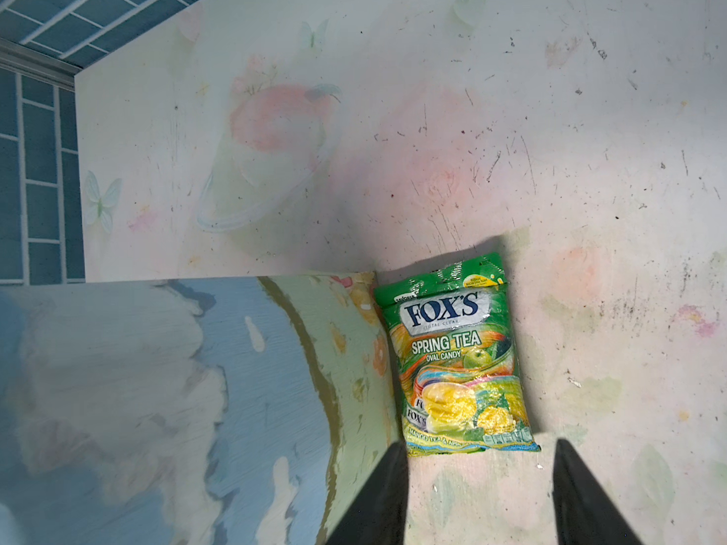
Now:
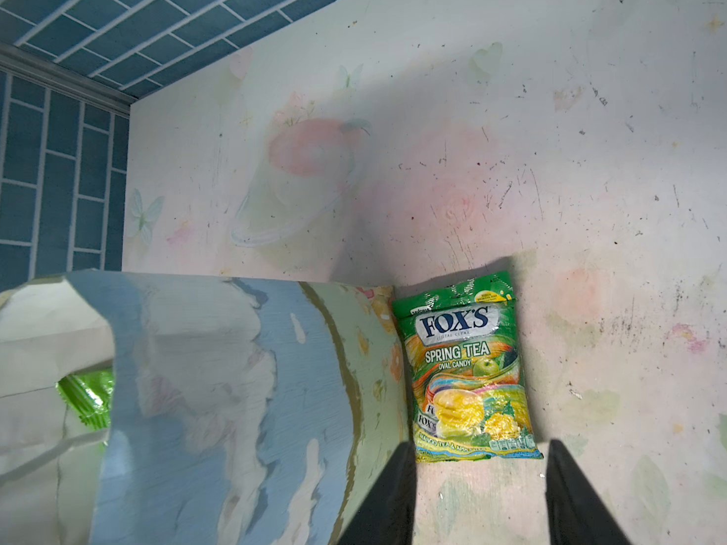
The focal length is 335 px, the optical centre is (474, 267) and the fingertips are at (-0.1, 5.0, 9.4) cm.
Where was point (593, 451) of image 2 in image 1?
[593, 440]
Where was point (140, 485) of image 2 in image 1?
out of view
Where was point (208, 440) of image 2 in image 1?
[135, 485]
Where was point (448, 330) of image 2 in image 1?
[435, 319]
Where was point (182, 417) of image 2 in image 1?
[94, 466]
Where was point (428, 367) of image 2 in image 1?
[415, 359]
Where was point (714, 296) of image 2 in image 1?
[726, 274]
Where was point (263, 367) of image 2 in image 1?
[209, 387]
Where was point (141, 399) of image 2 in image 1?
[26, 454]
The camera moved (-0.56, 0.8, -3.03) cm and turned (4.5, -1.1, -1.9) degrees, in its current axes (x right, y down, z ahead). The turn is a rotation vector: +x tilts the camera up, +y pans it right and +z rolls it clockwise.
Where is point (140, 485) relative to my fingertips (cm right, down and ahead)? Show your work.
In image 1: out of view, so can't triangulate
Estimated depth ≈ 12.6 cm
Right of the camera ≈ -12.7 cm
Down from the camera ≈ 7.7 cm
Offset = (right, down, depth) − fingertips = (-12.7, 7.7, 12.6) − (-0.1, 5.0, 9.4) = (-12.6, 2.7, 3.2) cm
If I closed now, would that point be between the fingertips? no
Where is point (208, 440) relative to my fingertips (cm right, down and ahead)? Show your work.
In image 1: (135, 485)
Lens distortion: small
Corrected for the turn = (135, 485) rotated by (-4.5, 1.1, 1.9) degrees = (122, 508)
Parallax in x = 122 − 208 = -86 px
Pixels from centre = 122 − 474 = -352 px
Depth = (focal length × move right − pixels from centre × move ahead) ÷ parallax = (335 × (-0.56) − (-352) × (-3.03)) ÷ (-86) = (-187.6 − 1066.56) ÷ (-86) = -1254.16 ÷ (-86) = 14.6 cm
Right of the camera ≈ -11.7 cm
Down from the camera ≈ 7.1 cm
Offset = (right, down, depth) − fingertips = (-11.7, 7.1, 14.6) − (-0.1, 5.0, 9.4) = (-11.6, 2.1, 5.2) cm
If I closed now, would that point be between the fingertips? no
